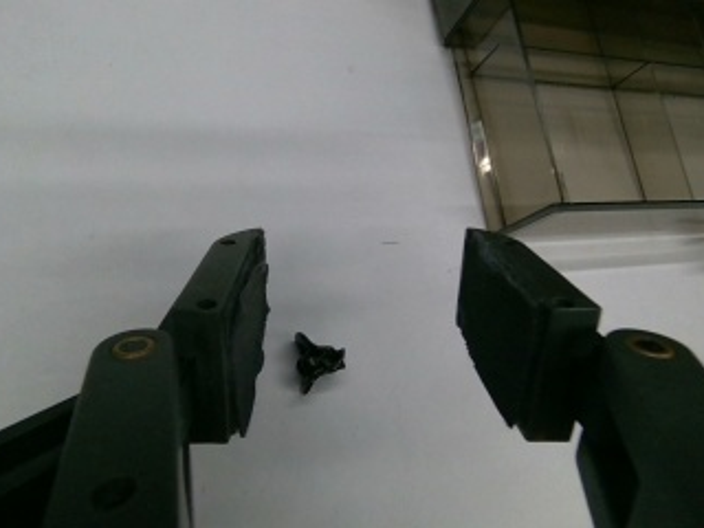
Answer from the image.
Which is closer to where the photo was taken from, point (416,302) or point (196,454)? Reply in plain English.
Between point (196,454) and point (416,302), the nearer to the camera turns out to be point (196,454).
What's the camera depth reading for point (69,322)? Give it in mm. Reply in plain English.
The z-distance from the camera to point (69,322) is 117 mm.
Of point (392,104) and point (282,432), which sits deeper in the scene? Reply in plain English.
Comparing point (282,432) and point (392,104), the more distant object is point (392,104).
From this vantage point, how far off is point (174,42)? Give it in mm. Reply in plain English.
The distance between the camera and point (174,42) comes out to 149 mm.
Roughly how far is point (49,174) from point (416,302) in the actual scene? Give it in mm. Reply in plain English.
Going straight from point (49,174) to point (416,302) covers 112 mm.
